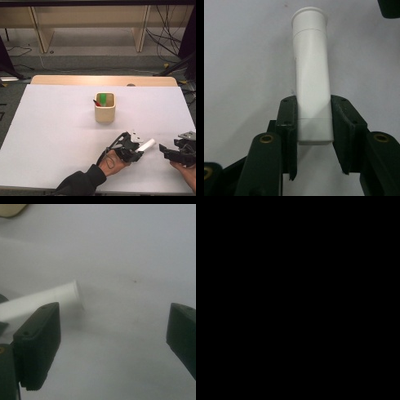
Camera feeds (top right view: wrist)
Prompt: What's the distance to the white tube at pixel (312,82) from the camera position?
Response: around 3.6 inches

Prompt: Between pixel (260,116) and the white tube at pixel (312,82), how far is it?
Response: around 2.2 inches

Prompt: Let me check the distance from pixel (373,160) to pixel (212,86).
Response: around 4.9 inches

Prompt: What is the direct line distance between pixel (229,29) and pixel (272,187)?
Response: around 6.2 inches

Prompt: How far into the scene is pixel (340,52), counting from the camera?
Response: around 6.6 inches

Prompt: Looking at this photo, would you say pixel (229,29) is nearer to the camera than pixel (212,86)? Reply YES or NO.
Response: NO

Prompt: camera to pixel (272,187) distance pls
Response: around 1.8 inches

